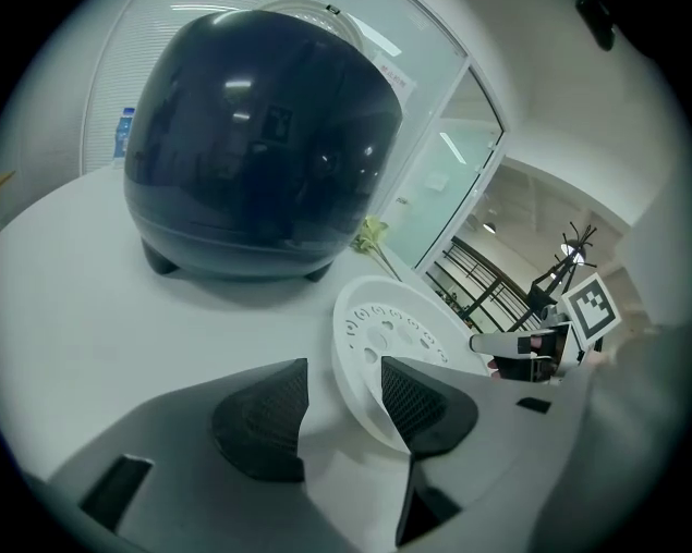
Check the photo: how much farther is the spot at (439, 144) than the rice cooker @ (258, 149)? Tell me briefly.
Answer:
Around 117.4 cm deeper.
Could you estimate how far the spot at (204, 281) is from the camera? Tell me briefly.
Answer:
Looks like 13.6 cm.
What distance is there between the spot at (207, 175) and the spot at (349, 154)? Tell me briefly.
Answer:
Roughly 8.8 cm in a straight line.
